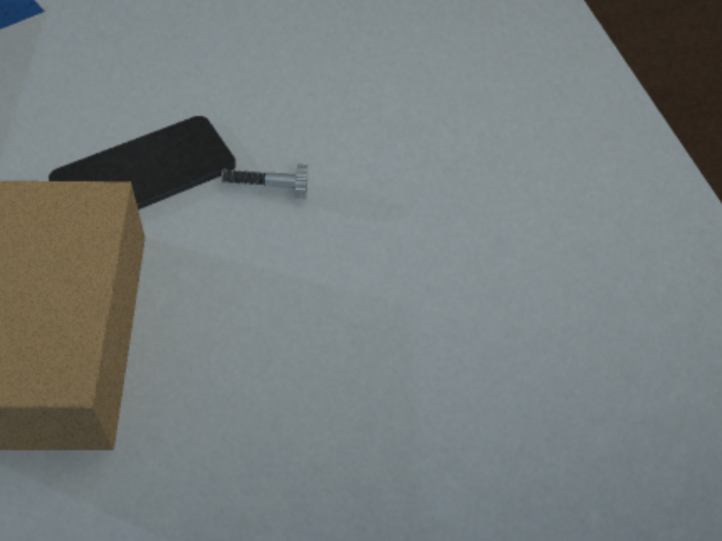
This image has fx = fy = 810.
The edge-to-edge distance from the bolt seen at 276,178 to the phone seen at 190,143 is 0.8 cm.
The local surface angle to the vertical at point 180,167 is 90°.
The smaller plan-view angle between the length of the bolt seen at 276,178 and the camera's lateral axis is 3°.
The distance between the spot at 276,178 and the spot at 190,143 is 9.1 cm.
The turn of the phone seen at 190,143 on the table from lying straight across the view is 32°.
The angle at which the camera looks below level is 55°.
